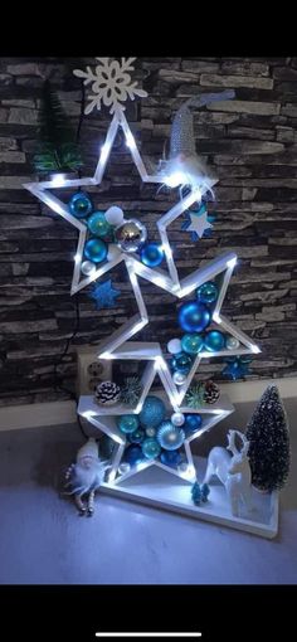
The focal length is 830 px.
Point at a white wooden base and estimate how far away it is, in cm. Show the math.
Position in the image: (183, 504)
Endpoints: (103, 484), (277, 519)
Apparent size = √((277 − 103)² + (519 − 484)²) = 177 px
Actual size ≈ 39.1 cm
Depth = focal length × actual size / apparent size = 830 × 39.1 / 177 = 183.4 cm
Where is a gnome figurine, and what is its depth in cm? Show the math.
Position in the image: (186, 149)
Endpoints: (181, 186), (200, 95)
Apparent size = √((200 − 181)² + (186 − 95)²) = 93 px
Actual size ≈ 19.1 cm
Depth = focal length × actual size / apparent size = 830 × 19.1 / 93 = 170.5 cm
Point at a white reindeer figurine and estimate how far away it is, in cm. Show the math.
Position in the image: (232, 471)
Endpoints: (229, 431), (237, 516)
Apparent size = √((237 − 229)² + (516 − 431)²) = 85 px
Actual size ≈ 18.3 cm
Depth = focal length × actual size / apparent size = 830 × 18.3 / 85 = 178.7 cm
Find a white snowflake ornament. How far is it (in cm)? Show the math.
Position in the image: (110, 84)
Endpoints: (74, 74), (146, 92)
Apparent size = √((146 − 74)² + (92 − 74)²) = 74 px
Actual size ≈ 14.6 cm
Depth = focal length × actual size / apparent size = 830 × 14.6 / 74 = 163.8 cm
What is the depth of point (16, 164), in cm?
189.8
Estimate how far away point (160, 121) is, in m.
1.93
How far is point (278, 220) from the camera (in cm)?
209.4
